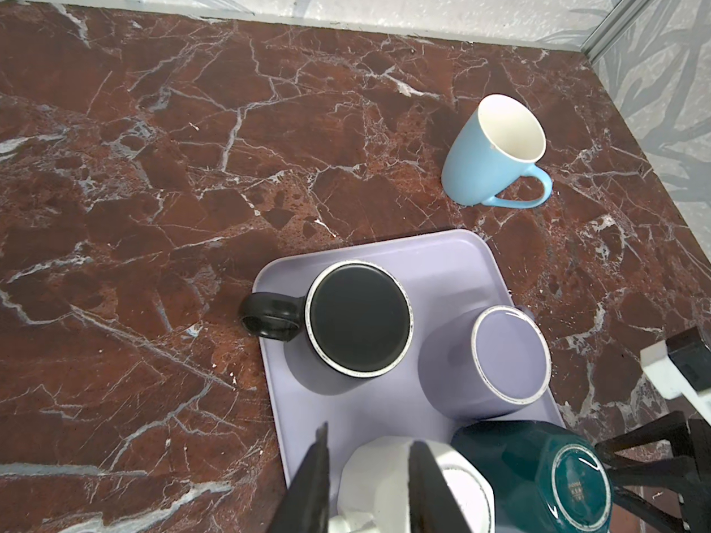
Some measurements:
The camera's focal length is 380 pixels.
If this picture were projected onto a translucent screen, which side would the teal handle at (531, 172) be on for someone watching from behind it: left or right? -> left
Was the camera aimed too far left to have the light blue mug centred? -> yes
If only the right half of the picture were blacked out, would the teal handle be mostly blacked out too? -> yes
